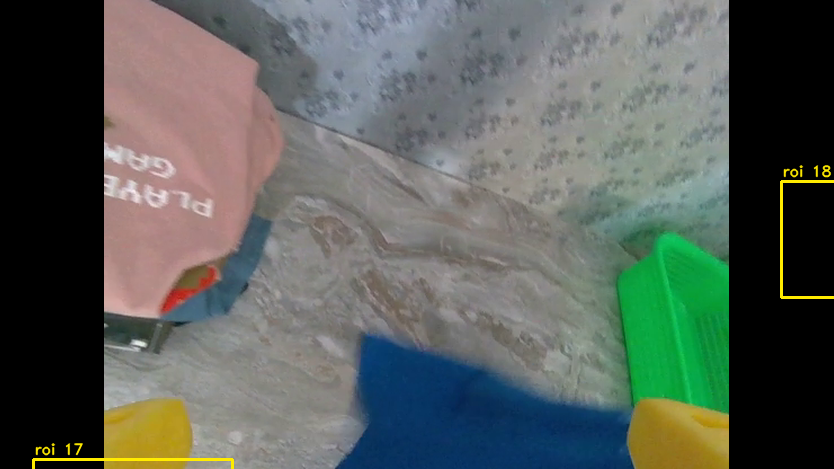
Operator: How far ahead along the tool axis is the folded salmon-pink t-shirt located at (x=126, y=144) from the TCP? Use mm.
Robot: Estimated 191 mm.
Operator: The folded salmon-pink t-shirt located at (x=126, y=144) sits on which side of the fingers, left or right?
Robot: I'm going with left.
